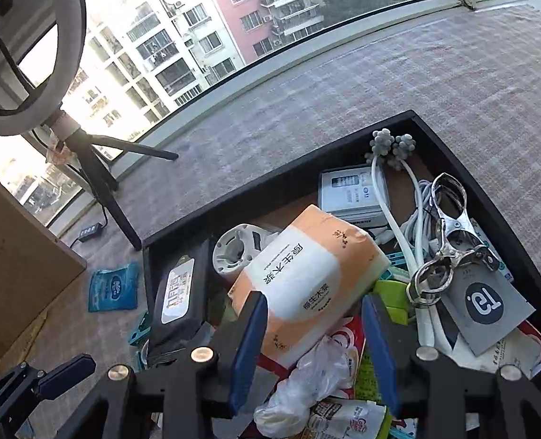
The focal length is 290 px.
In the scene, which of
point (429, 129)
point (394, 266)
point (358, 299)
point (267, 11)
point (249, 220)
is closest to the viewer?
point (358, 299)

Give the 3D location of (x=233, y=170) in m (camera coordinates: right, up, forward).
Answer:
(-0.052, 0.066, 0.390)

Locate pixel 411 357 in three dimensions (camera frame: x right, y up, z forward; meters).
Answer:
(0.039, -0.040, 0.069)

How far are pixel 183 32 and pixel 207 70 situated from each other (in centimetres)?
8.6

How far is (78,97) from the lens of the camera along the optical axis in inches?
15.18

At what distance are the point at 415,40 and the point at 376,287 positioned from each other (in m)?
0.467

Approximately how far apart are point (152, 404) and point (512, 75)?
549mm

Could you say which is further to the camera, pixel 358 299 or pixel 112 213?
pixel 112 213

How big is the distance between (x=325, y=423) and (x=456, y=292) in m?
0.132

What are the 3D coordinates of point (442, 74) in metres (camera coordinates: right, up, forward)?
(0.251, 0.224, 0.345)

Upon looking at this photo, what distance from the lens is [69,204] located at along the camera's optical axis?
501mm

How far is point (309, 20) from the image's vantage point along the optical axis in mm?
436

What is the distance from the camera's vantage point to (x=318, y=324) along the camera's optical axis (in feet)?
0.611

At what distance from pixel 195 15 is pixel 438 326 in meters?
0.506

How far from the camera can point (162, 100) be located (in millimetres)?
461

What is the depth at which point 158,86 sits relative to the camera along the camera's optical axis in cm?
43.8

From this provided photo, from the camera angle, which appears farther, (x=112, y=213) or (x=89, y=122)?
(x=89, y=122)

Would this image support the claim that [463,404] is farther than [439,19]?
No

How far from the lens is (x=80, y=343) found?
0.362 meters

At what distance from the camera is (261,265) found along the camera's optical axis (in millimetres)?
222

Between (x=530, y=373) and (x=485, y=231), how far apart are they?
13.6 centimetres

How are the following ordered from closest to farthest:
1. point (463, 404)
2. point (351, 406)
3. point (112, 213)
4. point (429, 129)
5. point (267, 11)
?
1. point (463, 404)
2. point (351, 406)
3. point (429, 129)
4. point (112, 213)
5. point (267, 11)

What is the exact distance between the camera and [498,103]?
0.942 ft
